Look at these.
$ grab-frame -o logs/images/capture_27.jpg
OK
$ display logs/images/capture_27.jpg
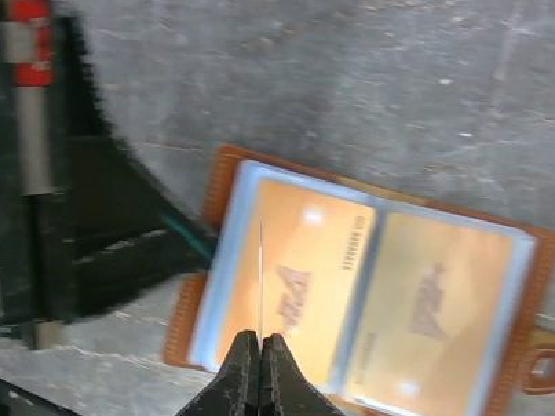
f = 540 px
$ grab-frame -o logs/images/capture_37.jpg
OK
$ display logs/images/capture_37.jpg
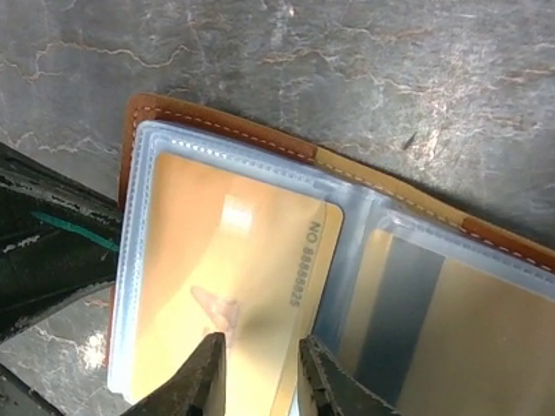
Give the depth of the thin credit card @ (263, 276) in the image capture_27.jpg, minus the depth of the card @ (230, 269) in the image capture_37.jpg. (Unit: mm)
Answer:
104 millimetres
